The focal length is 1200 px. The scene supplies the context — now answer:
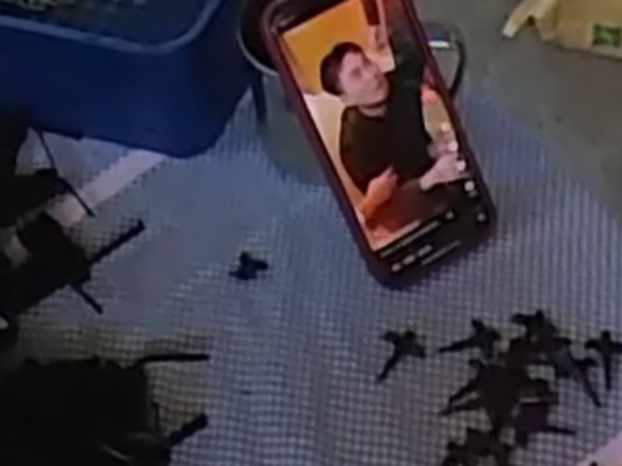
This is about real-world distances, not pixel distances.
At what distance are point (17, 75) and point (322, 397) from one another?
0.276 metres

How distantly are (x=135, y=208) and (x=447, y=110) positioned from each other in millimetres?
192

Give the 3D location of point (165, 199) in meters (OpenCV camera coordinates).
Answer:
(-0.085, -0.019, 0.705)

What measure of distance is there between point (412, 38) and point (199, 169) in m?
0.163

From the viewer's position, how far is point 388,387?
0.606 m

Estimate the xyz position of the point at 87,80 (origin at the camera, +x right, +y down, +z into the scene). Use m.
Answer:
(-0.128, -0.087, 0.690)

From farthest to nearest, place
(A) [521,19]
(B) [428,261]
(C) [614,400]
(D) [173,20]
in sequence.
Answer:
(A) [521,19], (D) [173,20], (B) [428,261], (C) [614,400]

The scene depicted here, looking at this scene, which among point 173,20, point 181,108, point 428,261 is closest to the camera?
point 428,261

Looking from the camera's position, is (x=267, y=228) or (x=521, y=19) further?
(x=521, y=19)

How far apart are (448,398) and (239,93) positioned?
246 mm

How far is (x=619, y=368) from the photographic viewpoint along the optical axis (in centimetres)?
59.6

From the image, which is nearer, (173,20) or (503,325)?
(503,325)

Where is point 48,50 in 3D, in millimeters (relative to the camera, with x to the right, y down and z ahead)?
(-145, -101, 672)

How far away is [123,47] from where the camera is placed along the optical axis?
2.122ft

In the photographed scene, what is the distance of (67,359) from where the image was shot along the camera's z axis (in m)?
0.631

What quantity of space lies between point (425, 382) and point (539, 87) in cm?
134.5

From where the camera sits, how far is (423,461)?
1.894ft

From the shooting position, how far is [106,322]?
25.51 inches

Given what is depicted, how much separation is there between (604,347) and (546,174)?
14.4cm

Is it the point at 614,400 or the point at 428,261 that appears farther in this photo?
the point at 428,261

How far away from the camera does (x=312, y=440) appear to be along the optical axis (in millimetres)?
590

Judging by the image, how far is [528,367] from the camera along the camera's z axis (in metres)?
0.601

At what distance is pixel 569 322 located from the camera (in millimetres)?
615
